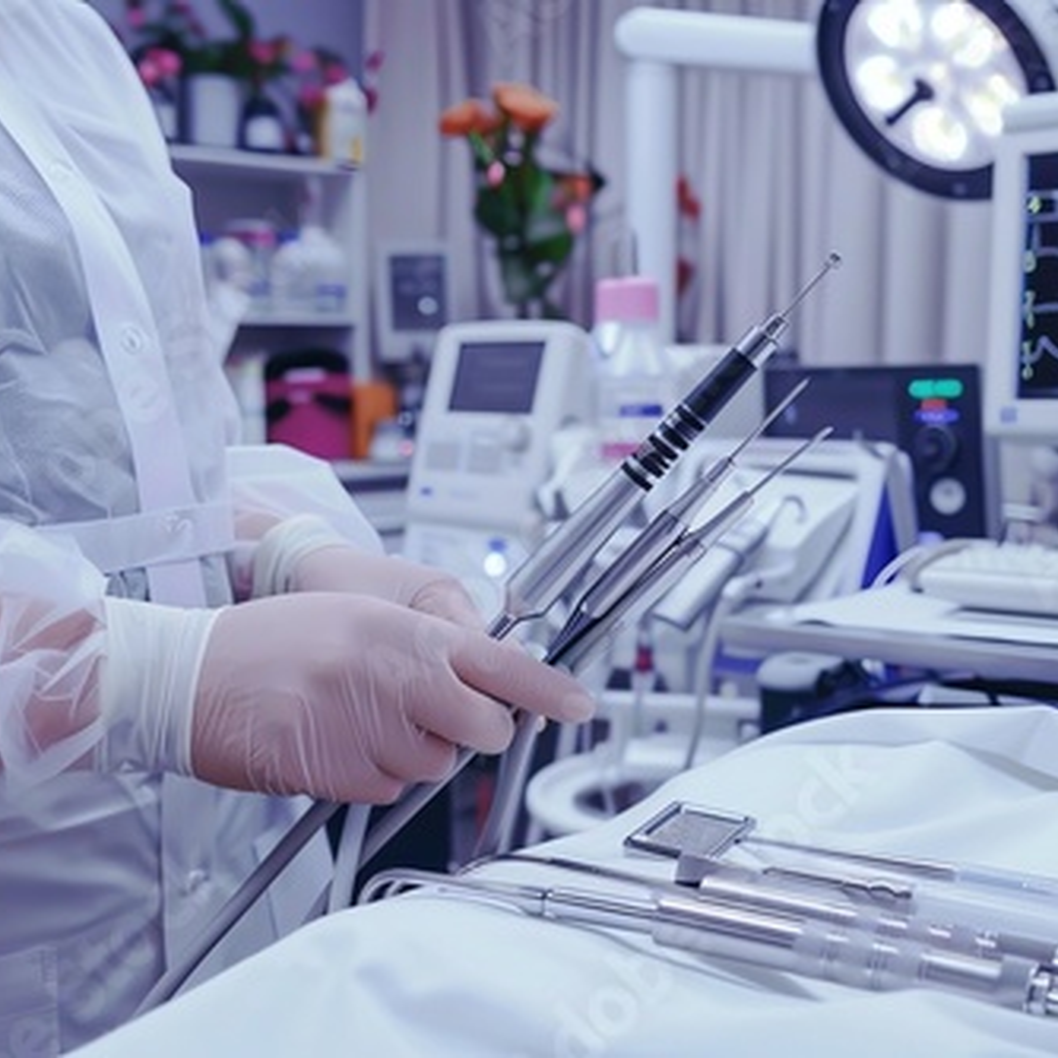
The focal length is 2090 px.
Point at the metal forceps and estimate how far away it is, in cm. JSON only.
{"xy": [622, 600], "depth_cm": 76.7}
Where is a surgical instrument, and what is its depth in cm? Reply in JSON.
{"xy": [527, 603], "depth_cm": 80.1}
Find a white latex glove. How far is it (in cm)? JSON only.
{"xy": [312, 695], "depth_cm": 80.2}
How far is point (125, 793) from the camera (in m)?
0.904
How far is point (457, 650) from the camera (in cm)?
80.2
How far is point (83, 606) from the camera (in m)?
0.804
